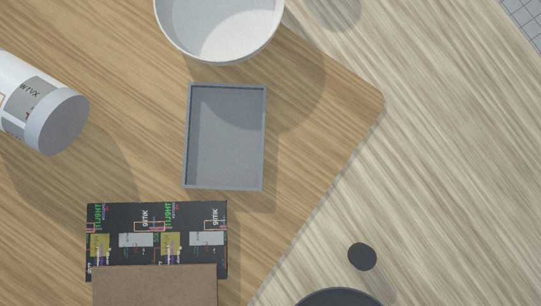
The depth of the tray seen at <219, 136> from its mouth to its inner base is 0.4 inches.
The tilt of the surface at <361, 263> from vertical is 90 degrees.
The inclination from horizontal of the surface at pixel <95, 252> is 0 degrees.
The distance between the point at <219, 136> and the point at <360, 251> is 7.1 inches.
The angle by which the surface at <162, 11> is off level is 78 degrees.
